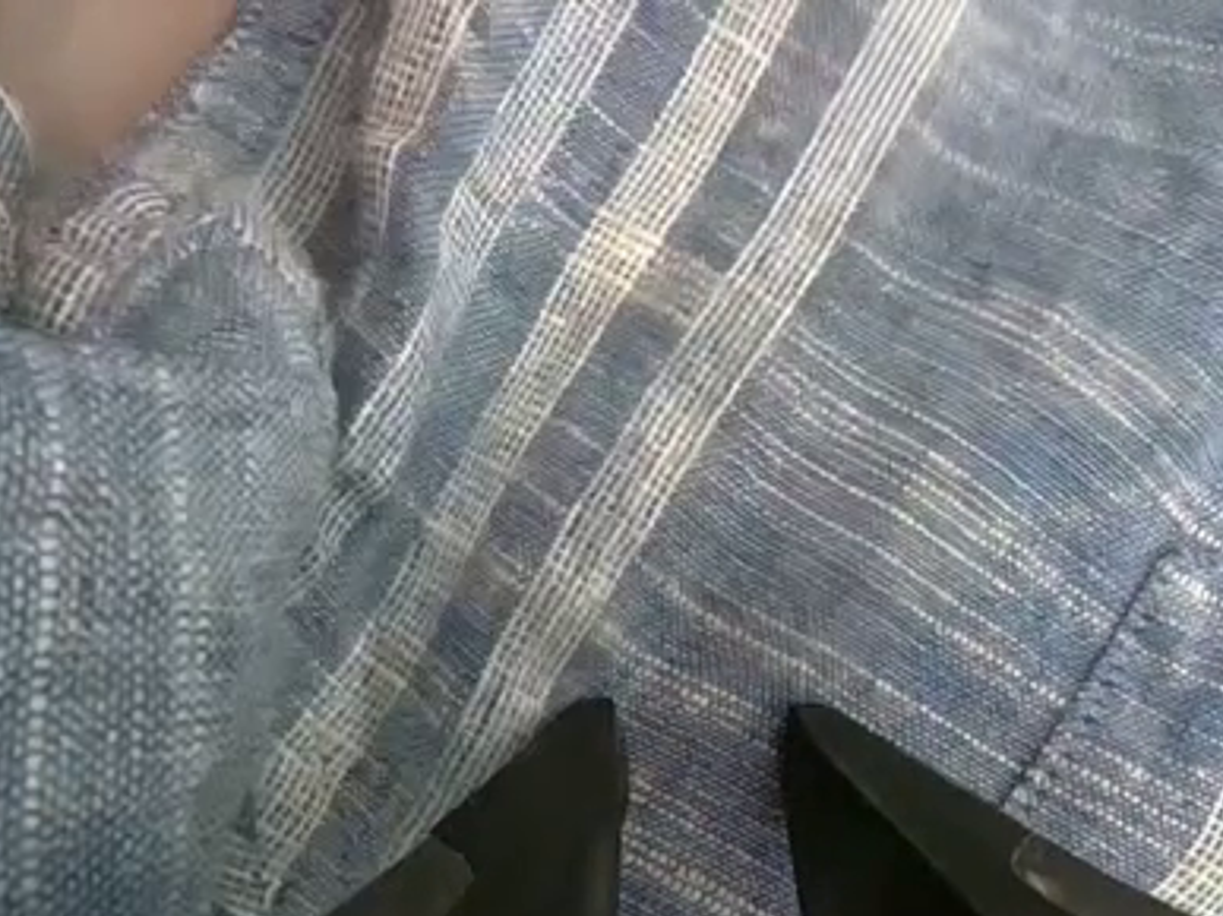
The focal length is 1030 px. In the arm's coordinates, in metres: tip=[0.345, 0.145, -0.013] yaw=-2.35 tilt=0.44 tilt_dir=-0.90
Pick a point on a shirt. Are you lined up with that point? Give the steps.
Shirt: pixel (687, 601)
Going straight down, the gripper lands at: (694, 757)
Gap right in the picture ~ -0.002 m
Gap up in the picture ~ 0.016 m
Picture right, in the arm's axes = (cos(yaw), sin(yaw)) = (cos(-2.35), sin(-2.35)) = (-0.703, -0.711)
Picture up, in the arm's axes = (-sin(yaw), cos(yaw)) = (0.711, -0.703)
Move = gap right * picture right + gap up * picture up = -0.002 * (-0.703, -0.711) + 0.016 * (0.711, -0.703) = (0.013, -0.010) m
Goal = tip + move = (0.345, 0.145) + (0.013, -0.010) = (0.358, 0.135) m
Distance to move = sqrt(0.013**2 + (-0.010)**2) = 0.016 m
Lined up (within 0.02 m)? 0.016 < 0.02, so yes
